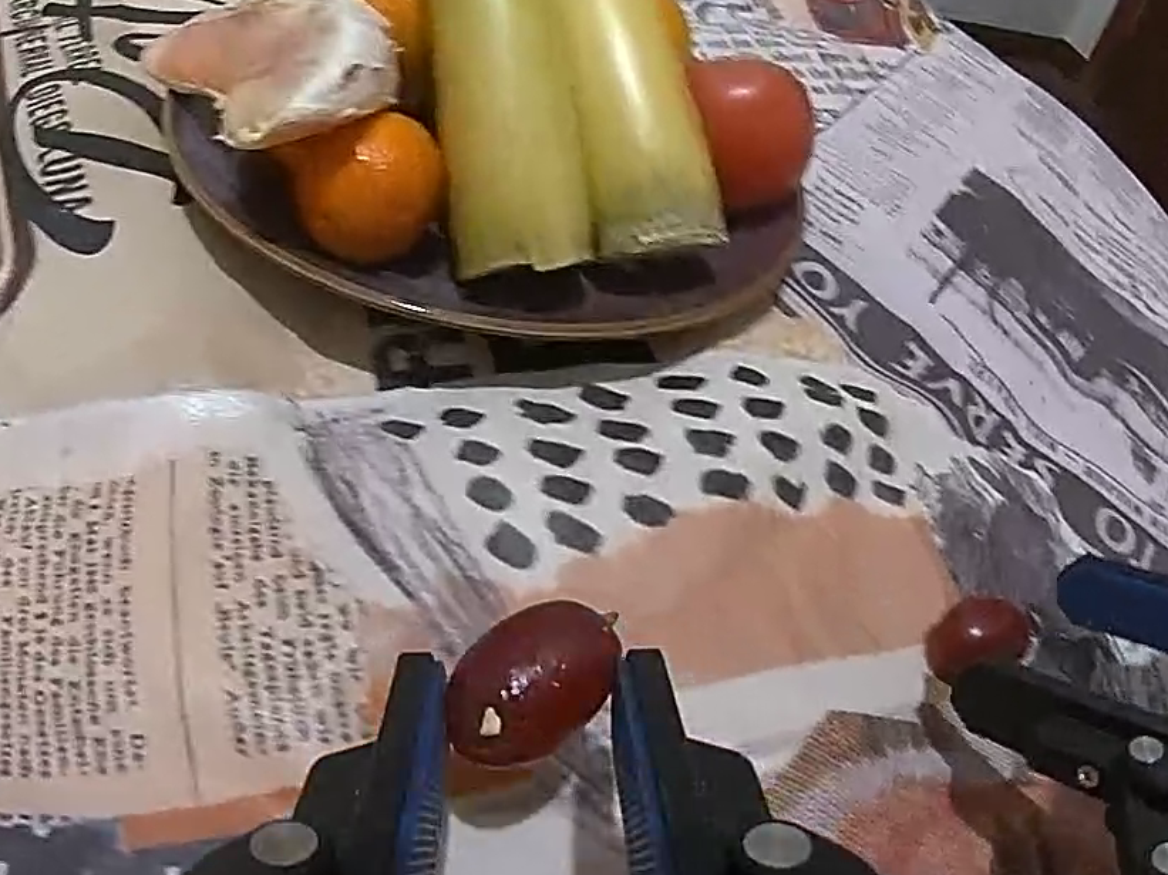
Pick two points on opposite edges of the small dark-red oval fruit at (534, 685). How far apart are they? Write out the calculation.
Real size ~ 1.8 cm
Opposite edges: (486, 632), (575, 729)
Size in the image = sqrt((575 - 486)**2 + (729 - 632)**2) = 132 px
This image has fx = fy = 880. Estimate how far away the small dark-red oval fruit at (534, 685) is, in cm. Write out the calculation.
Distance = focal length * real size / size in the image = 880 * 1.8 / 132 = 12.0 cm
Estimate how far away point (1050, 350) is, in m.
0.262
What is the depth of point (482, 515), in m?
0.183
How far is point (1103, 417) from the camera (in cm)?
25.1
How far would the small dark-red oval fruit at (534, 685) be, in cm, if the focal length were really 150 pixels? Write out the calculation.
Distance = focal length * real size / size in the image = 150 * 1.8 / 132 = 2.0 cm
